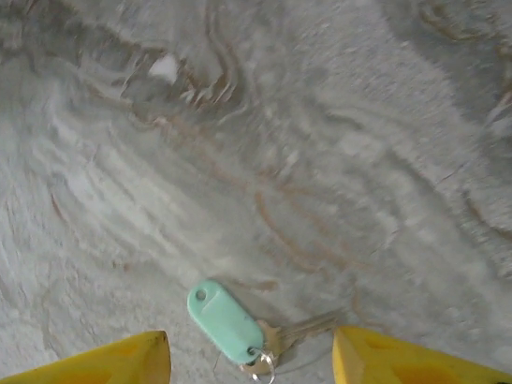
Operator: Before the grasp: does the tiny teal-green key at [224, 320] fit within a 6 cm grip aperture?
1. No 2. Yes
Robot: 2
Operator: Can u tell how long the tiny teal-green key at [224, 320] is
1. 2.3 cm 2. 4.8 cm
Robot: 2
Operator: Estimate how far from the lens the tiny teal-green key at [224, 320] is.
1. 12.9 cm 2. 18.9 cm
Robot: 2
